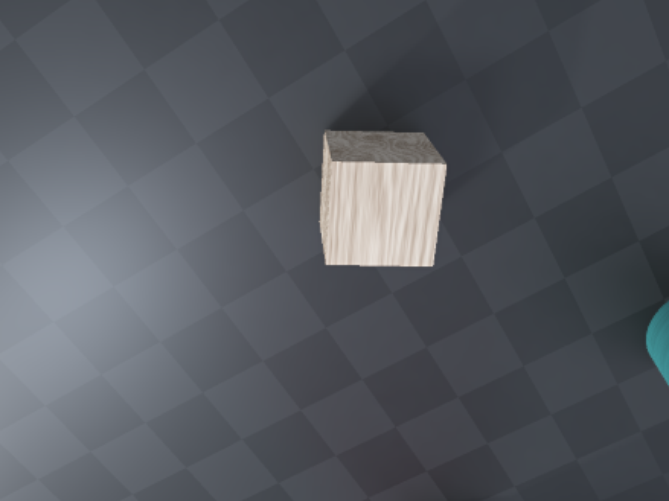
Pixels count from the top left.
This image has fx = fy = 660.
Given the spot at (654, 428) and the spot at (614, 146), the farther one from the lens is the spot at (654, 428).
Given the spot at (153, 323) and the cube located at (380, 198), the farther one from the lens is the spot at (153, 323).
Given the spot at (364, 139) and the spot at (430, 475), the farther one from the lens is the spot at (430, 475).
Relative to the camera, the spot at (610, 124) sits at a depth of 31.6 cm.
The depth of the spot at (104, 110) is 29.3 cm.
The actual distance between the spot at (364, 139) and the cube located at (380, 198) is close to 3.7 cm.
